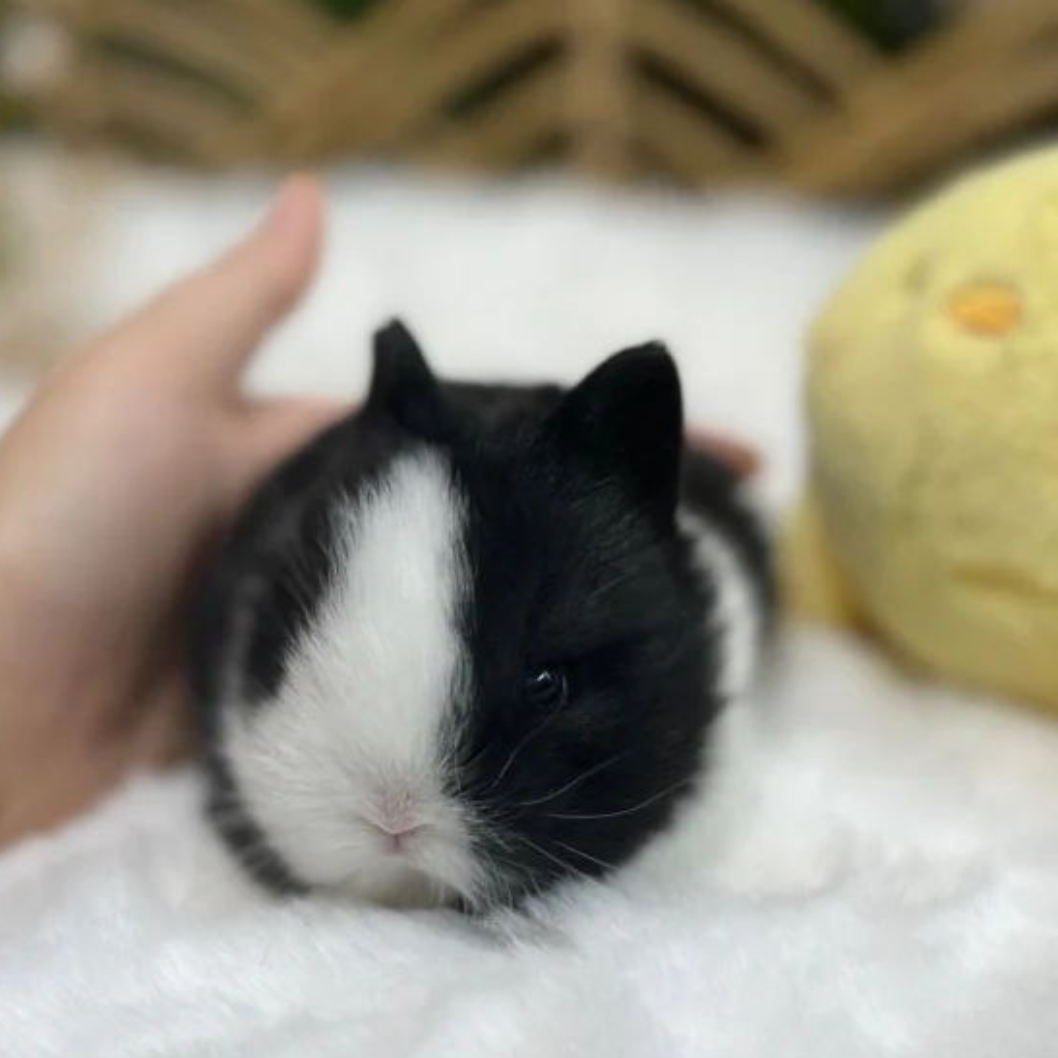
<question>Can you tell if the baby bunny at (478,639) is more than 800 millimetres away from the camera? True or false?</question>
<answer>False.</answer>
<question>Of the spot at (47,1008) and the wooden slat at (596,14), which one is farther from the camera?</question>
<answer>The wooden slat at (596,14) is the more distant one.</answer>
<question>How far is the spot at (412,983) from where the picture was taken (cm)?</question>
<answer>Its depth is about 39.3 centimetres.</answer>
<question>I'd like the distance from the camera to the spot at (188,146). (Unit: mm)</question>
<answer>It's roughly 910 millimetres from the lens.</answer>
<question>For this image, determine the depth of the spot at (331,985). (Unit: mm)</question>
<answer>396 millimetres from the camera.</answer>
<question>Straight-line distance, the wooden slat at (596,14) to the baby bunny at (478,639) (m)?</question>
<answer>About 0.458 metres, straight-line.</answer>
